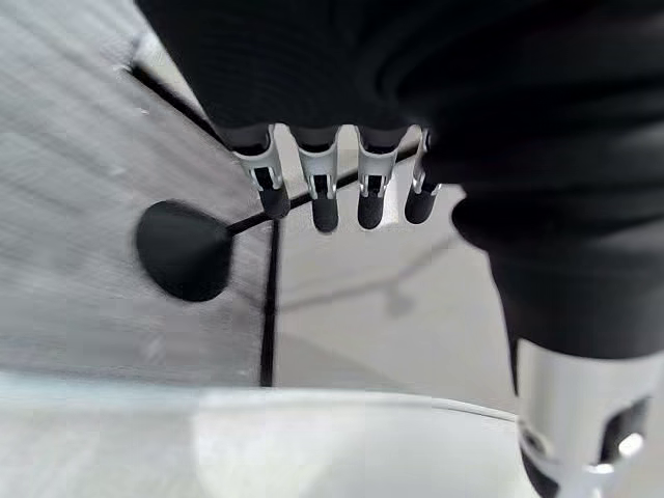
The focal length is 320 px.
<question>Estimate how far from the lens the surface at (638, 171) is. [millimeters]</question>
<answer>46 mm</answer>
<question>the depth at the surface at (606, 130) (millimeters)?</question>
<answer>45 mm</answer>
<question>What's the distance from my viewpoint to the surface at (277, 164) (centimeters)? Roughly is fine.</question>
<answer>14 cm</answer>
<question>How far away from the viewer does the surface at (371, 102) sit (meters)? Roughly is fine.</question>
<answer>0.07 m</answer>
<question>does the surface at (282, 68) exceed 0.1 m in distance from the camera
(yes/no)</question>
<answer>no</answer>
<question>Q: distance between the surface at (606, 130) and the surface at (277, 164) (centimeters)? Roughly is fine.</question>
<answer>12 cm</answer>
